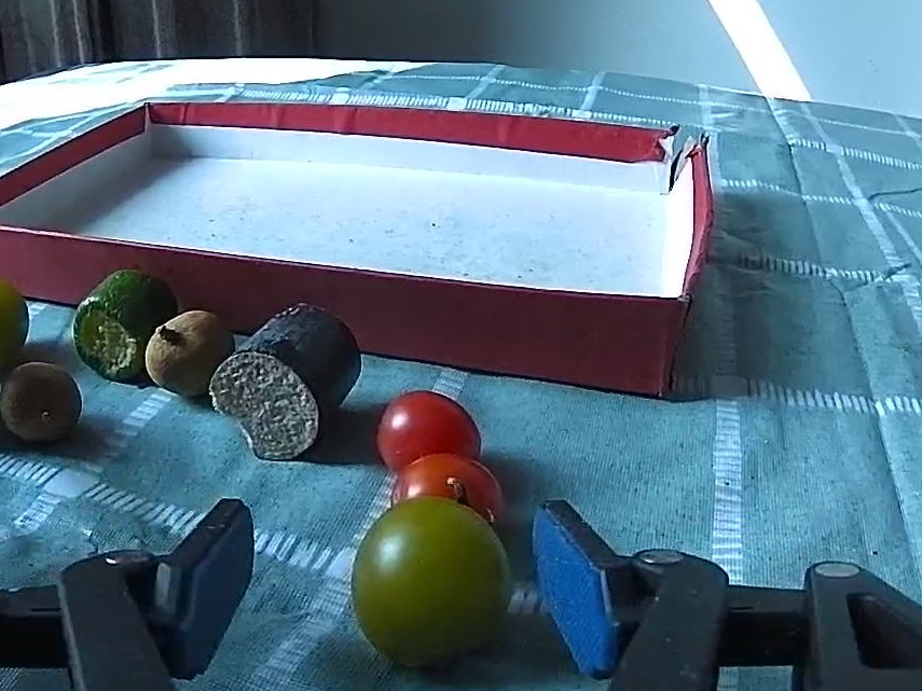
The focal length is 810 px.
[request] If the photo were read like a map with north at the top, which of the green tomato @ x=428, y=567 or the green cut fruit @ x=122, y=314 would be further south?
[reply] the green tomato
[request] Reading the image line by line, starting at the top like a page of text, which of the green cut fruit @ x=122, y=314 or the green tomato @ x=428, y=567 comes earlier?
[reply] the green cut fruit
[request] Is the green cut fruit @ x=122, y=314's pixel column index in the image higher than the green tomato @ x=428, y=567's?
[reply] no
